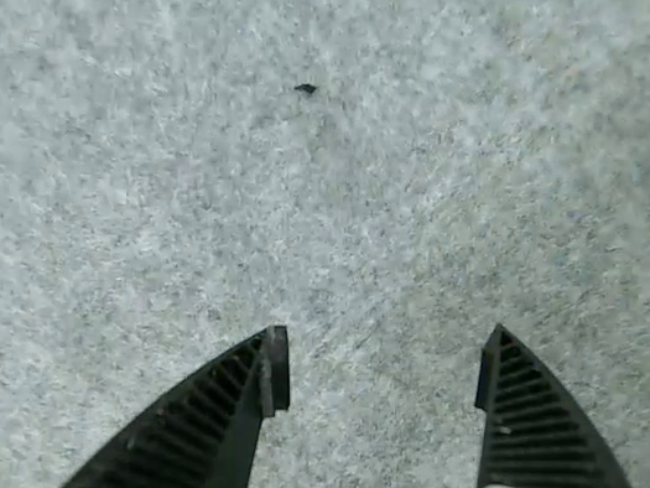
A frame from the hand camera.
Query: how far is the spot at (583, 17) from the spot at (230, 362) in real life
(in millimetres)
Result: 141
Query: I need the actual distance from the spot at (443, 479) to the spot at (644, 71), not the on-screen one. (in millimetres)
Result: 147
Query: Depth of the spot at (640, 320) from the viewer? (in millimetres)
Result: 189
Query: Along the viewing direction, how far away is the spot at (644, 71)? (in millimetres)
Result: 172
